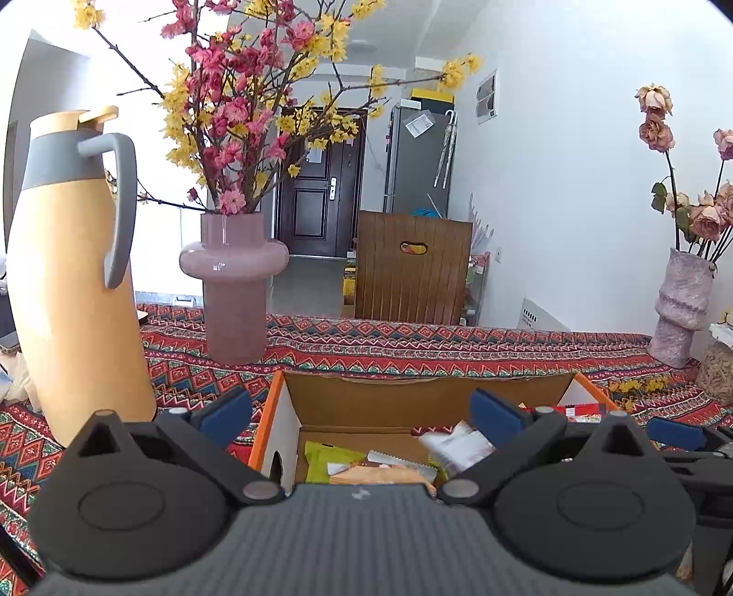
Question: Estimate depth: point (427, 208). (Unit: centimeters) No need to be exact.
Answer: Around 294 cm.

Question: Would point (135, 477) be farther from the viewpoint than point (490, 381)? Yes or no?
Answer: No.

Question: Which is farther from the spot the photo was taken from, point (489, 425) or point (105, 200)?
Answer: Point (105, 200).

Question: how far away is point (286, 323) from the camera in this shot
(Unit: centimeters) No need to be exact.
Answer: Around 58 cm.

